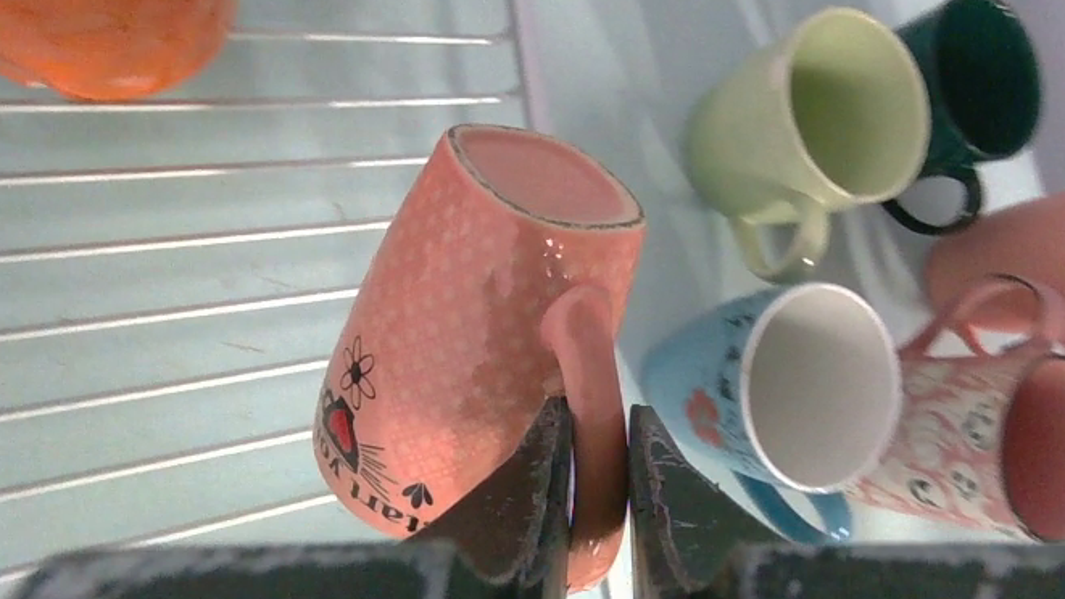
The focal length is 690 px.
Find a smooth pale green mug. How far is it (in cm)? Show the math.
Position in the image: (787, 155)
Edges: (725, 213), (908, 51)
Size in the image = √((908 − 725)² + (213 − 51)²) = 244 px
True size ≈ 11.3 cm
Distance = focal length × true size ÷ size in the image = 690 × 11.3 ÷ 244 = 32.0 cm
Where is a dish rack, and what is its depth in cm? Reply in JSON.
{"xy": [155, 227], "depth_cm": 26.1}
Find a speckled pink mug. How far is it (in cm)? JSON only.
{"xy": [492, 297], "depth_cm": 13.5}
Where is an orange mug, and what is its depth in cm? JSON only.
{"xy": [89, 20], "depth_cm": 17.4}
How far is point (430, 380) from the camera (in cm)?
14.1
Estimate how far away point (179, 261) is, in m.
0.26
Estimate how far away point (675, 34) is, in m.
0.37
